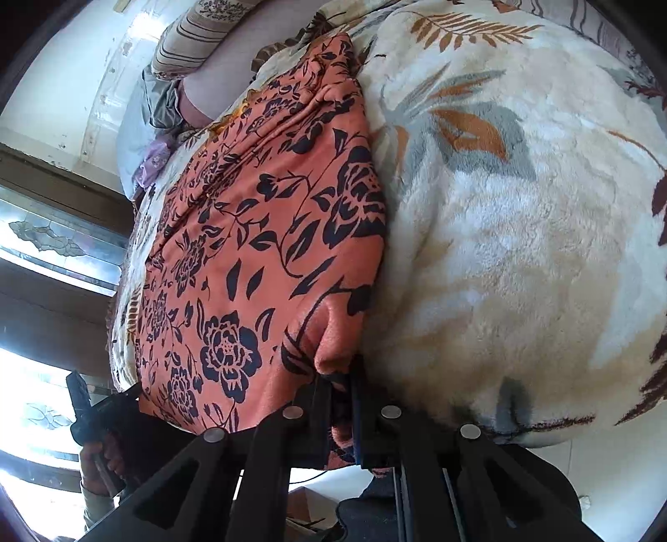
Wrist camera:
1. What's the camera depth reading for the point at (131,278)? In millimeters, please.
573
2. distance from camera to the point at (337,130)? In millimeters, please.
153
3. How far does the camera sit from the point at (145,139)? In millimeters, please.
572
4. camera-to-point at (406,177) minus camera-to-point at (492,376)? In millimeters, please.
35
